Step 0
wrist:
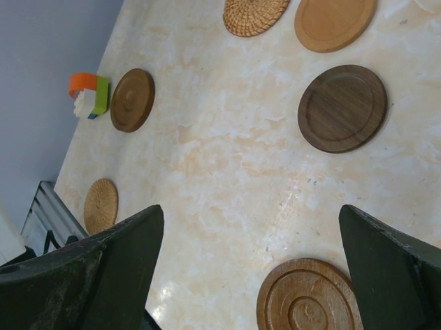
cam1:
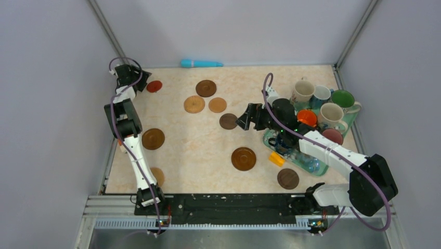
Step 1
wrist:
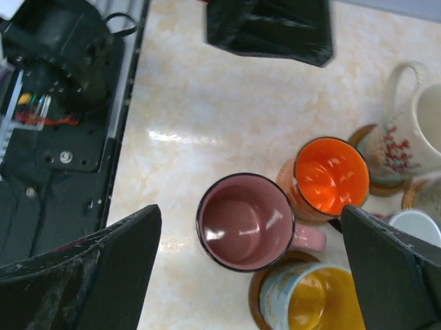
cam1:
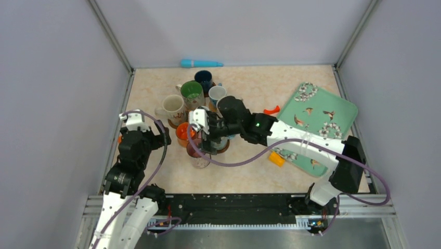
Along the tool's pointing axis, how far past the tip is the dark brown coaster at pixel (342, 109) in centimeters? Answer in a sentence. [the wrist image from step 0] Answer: The approach depth from the fingertips to the dark brown coaster at pixel (342, 109) is about 15.6cm.
